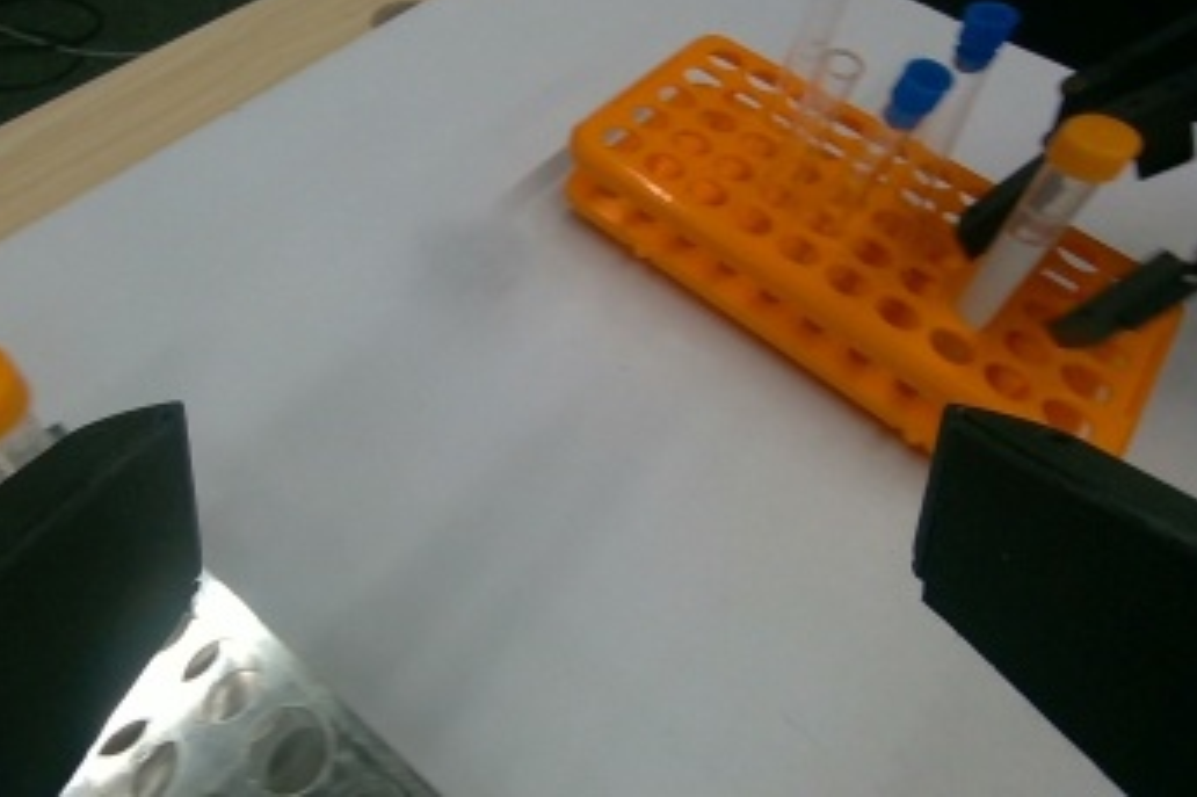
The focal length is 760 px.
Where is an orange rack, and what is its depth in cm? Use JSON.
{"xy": [843, 283], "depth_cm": 30.7}
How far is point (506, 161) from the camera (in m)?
0.387
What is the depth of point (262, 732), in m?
0.172
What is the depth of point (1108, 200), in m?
0.409
